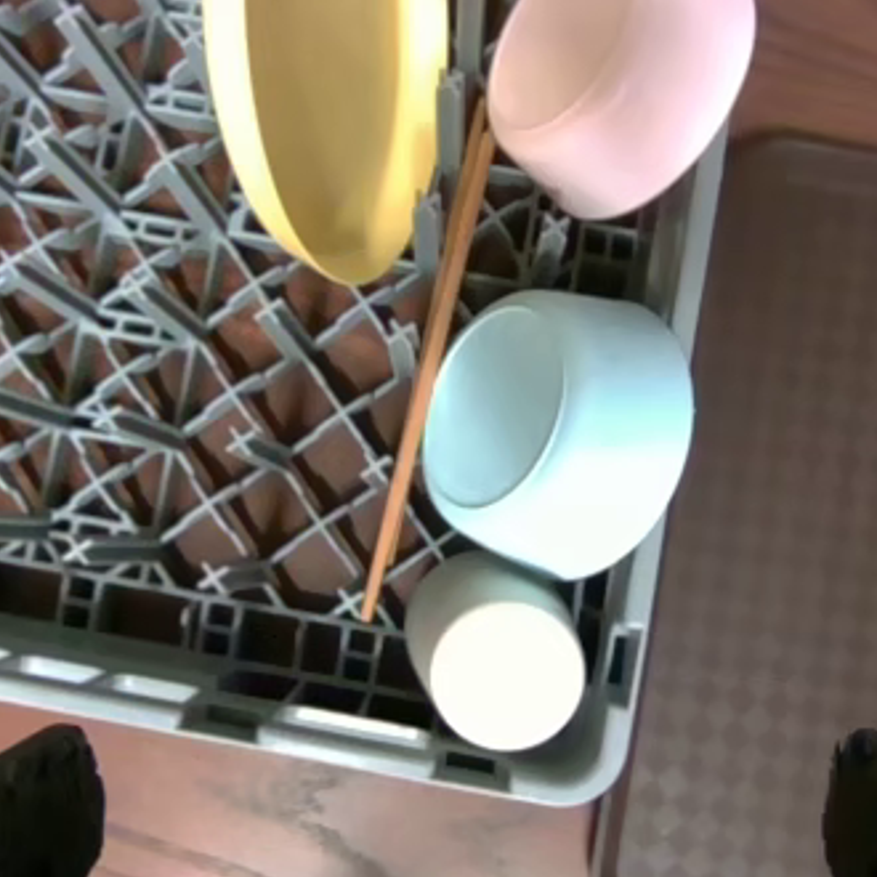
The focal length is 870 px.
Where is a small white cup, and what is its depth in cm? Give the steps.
Pixel: (500, 668)
Endpoints: (422, 687), (567, 615)
Size in the image = √((567 - 422)² + (687 - 615)²) = 162 px
Actual size ≈ 6.0 cm
Depth = focal length · actual size / size in the image = 870 · 6.0 / 162 = 32.2 cm
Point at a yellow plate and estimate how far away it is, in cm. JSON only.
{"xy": [328, 115], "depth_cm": 35.4}
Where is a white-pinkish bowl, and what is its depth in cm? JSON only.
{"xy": [620, 91], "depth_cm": 32.5}
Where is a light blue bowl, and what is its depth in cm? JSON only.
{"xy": [559, 431], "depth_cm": 30.3}
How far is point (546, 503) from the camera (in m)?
0.310
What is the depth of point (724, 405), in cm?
42.8
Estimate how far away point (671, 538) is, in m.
0.422
